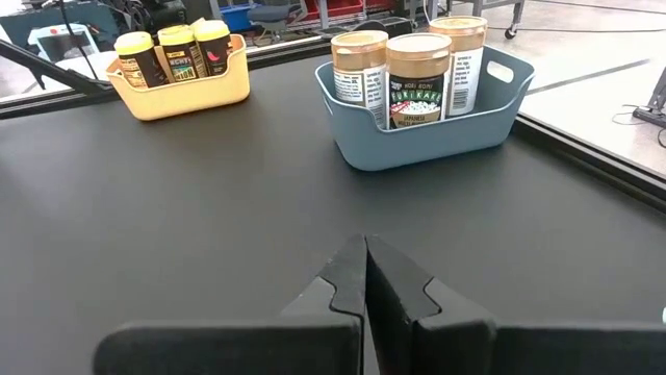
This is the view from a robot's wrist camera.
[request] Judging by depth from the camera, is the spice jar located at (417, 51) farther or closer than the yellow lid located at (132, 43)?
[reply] Closer
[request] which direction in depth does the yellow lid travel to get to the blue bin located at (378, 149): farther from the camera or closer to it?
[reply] Closer
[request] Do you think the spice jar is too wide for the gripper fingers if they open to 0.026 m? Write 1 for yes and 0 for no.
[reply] 1
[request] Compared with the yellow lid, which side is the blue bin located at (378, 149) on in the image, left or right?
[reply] Right
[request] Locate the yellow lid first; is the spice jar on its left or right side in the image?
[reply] Right
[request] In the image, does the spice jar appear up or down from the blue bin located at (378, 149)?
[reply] Up
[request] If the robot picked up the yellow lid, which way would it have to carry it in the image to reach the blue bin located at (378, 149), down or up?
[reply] Down
